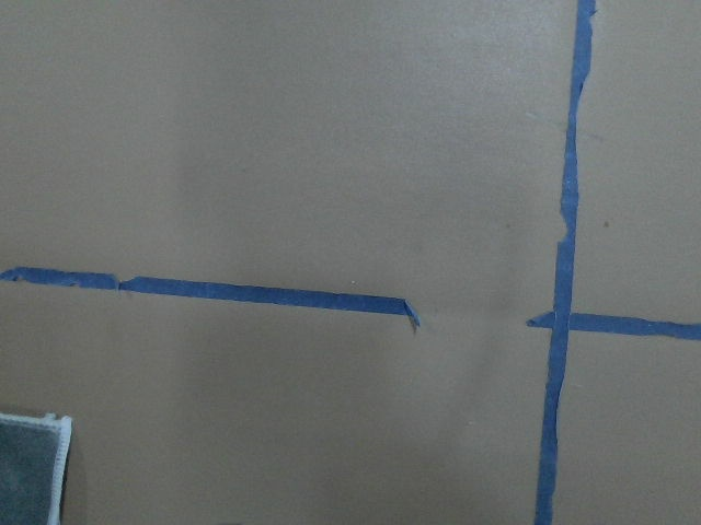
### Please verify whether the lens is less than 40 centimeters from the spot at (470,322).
yes

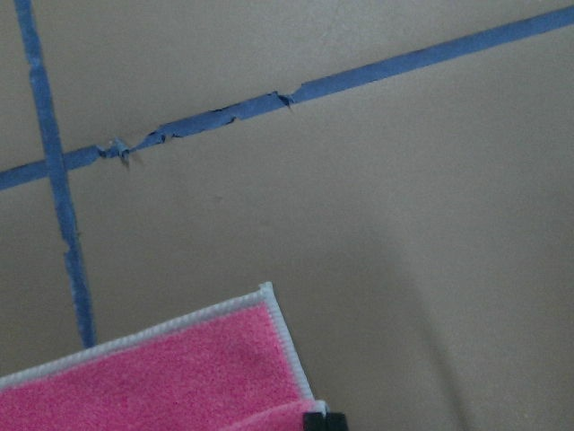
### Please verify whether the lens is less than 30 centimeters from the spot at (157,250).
yes

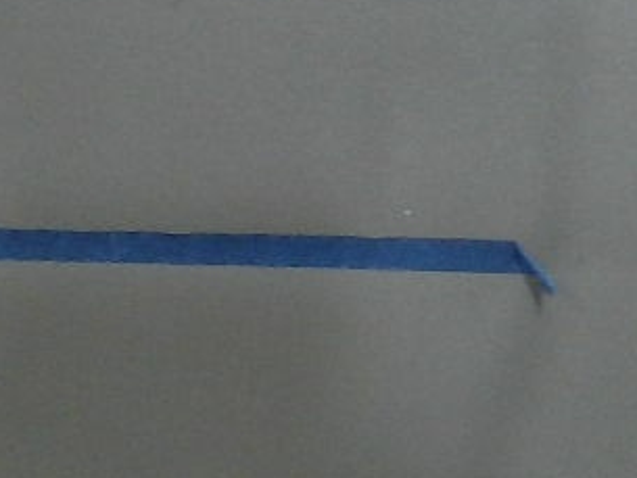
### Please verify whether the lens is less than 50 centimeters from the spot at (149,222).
yes

